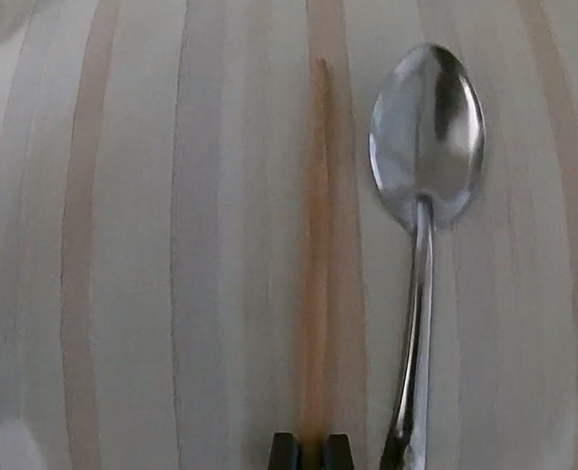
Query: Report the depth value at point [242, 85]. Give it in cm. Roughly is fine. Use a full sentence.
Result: The estimated depth of point [242, 85] from the camera is 14 cm.
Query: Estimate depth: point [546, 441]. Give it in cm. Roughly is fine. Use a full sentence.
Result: The depth at point [546, 441] is 11 cm.
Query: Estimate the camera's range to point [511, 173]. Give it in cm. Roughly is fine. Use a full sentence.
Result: From the lens, point [511, 173] is about 13 cm away.
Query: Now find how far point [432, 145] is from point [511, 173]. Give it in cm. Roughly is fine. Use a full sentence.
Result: Point [511, 173] and point [432, 145] sit about 3 cm from each other.
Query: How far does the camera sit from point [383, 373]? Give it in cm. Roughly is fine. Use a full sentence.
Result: Relative to the camera, point [383, 373] sits at a depth of 12 cm.
